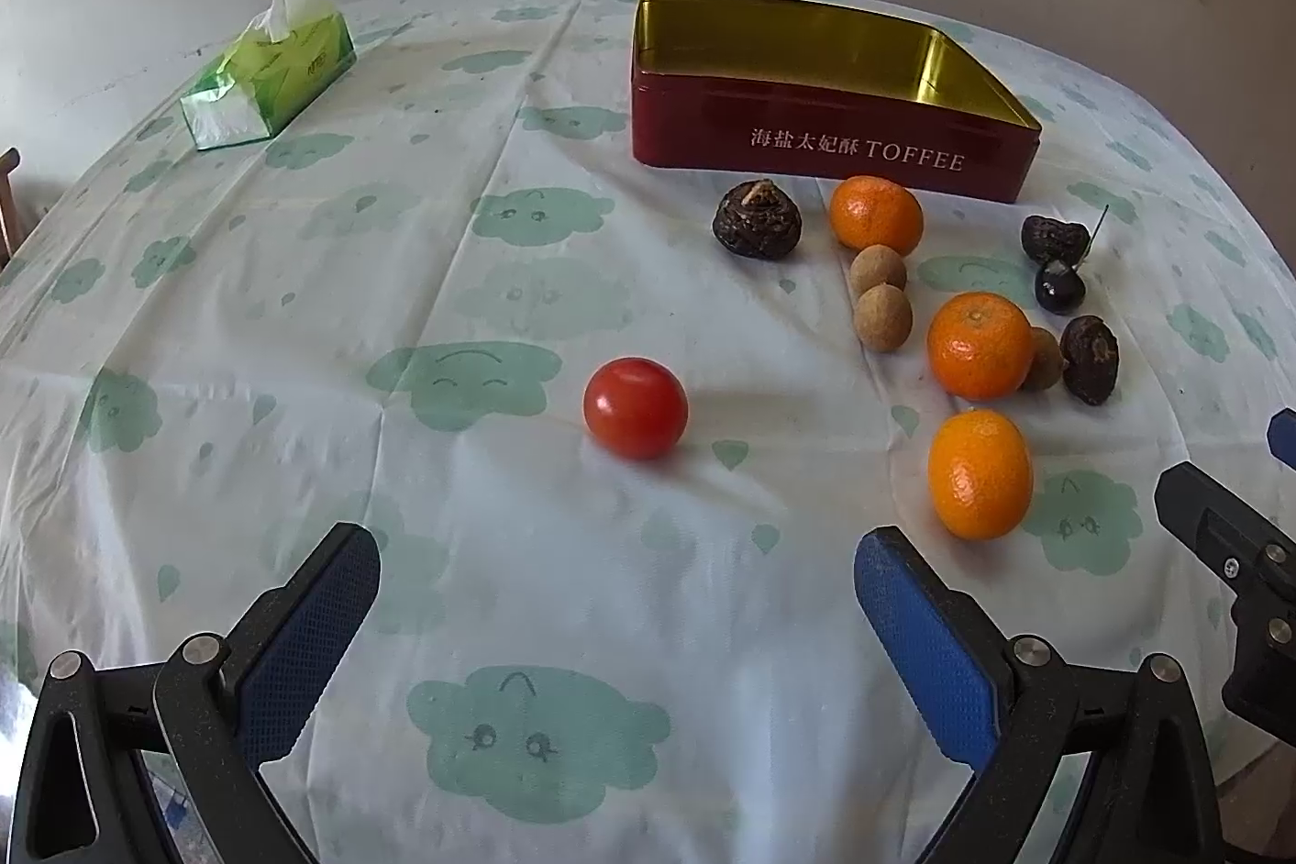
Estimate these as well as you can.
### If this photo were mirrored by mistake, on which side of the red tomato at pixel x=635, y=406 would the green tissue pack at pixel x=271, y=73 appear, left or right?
right

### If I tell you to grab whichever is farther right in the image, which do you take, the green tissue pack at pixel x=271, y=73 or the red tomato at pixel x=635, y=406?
the red tomato

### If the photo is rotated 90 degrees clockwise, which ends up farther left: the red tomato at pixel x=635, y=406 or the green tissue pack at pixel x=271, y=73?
the red tomato

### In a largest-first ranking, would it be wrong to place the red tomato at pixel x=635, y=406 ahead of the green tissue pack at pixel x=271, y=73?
yes

